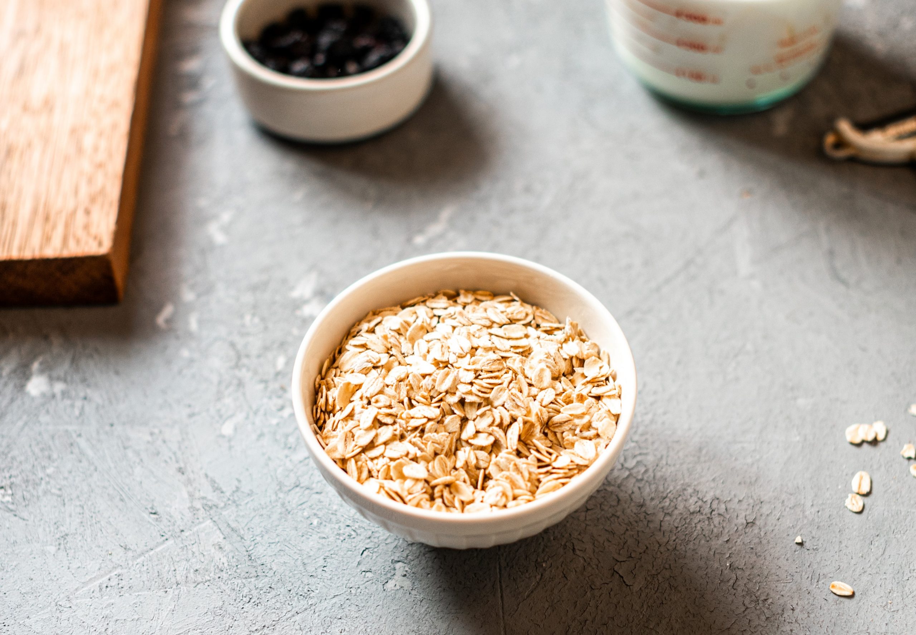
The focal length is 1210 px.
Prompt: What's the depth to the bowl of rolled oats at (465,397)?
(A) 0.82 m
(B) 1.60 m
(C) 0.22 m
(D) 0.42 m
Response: (D) 0.42 m

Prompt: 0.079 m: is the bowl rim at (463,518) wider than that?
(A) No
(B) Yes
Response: (B) Yes

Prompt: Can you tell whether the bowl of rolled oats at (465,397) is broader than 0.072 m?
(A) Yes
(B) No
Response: (A) Yes

